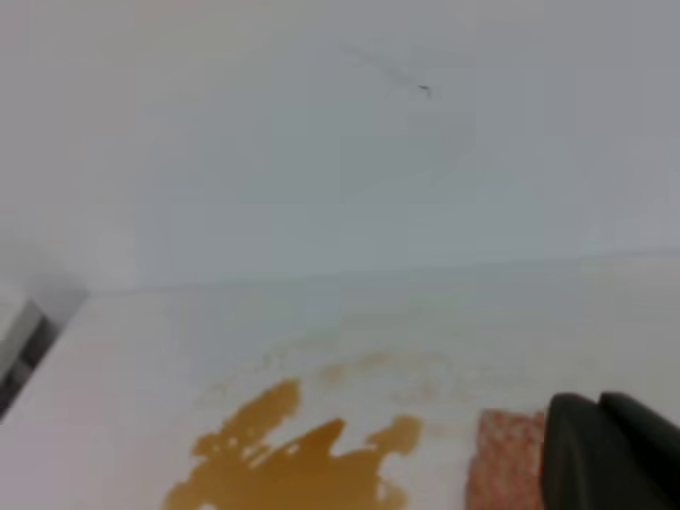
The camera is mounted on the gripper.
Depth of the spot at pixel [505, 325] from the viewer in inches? 22.2 inches
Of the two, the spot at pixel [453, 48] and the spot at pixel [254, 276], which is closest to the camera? the spot at pixel [453, 48]
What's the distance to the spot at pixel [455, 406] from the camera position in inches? 20.4 inches
